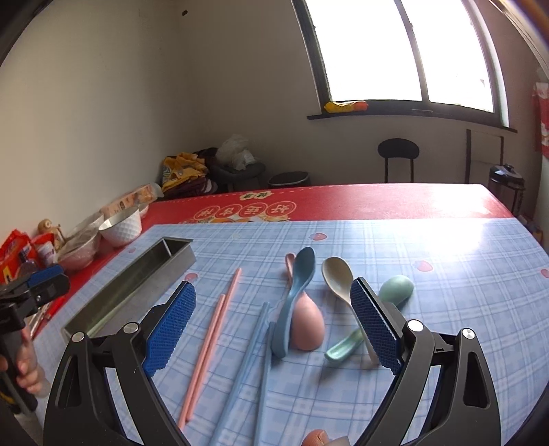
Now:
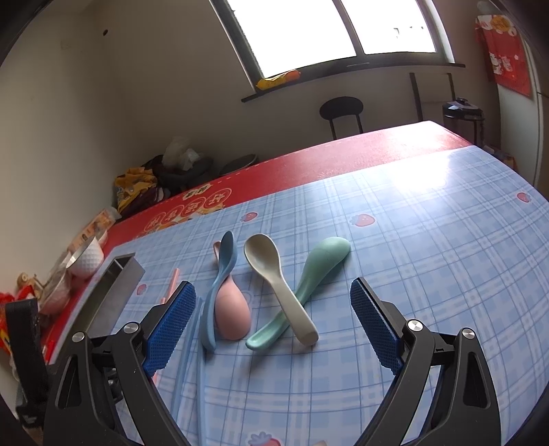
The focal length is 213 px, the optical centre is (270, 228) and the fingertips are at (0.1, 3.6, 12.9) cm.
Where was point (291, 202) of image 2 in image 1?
[360, 233]
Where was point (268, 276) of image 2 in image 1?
[345, 298]
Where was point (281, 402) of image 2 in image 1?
[346, 410]
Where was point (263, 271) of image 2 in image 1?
[339, 292]
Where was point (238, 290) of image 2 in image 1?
[314, 304]
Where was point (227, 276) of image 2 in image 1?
[303, 290]
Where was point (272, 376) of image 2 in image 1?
[341, 387]
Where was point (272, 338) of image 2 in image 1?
[347, 353]
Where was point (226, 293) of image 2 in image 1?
[304, 306]
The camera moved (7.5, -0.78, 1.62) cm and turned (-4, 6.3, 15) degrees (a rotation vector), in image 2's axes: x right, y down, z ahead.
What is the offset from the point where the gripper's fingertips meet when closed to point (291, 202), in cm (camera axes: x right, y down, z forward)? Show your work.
Same point in image 1: (360, 233)
Lens distortion: too large to triangulate
Depth by eye ≈ 33.1 cm
Right of the camera = (x - centre x) * depth / focal length = (291 - 270) * 33.1 / 213 = 3.3 cm
Down from the camera = (y - centre y) * depth / focal length = (202 - 228) * 33.1 / 213 = -4.0 cm
From the fingertips = (right, down, depth) - fingertips = (3.3, -4.0, 33.1) - (0.1, 3.6, 12.9) = (3.2, -7.6, 20.2) cm
If I closed now, would that point be between the fingertips? no
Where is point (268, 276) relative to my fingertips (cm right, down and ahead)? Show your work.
Same point in image 1: (345, 298)
Lens distortion: too large to triangulate
Depth by eye ≈ 20.6 cm
Right of the camera ≈ -0.2 cm
Down from the camera ≈ 4.8 cm
From the fingertips = (right, down, depth) - fingertips = (-0.2, 4.8, 20.6) - (0.1, 3.6, 12.9) = (-0.3, 1.2, 7.7) cm
If I closed now, would that point be between the fingertips? no
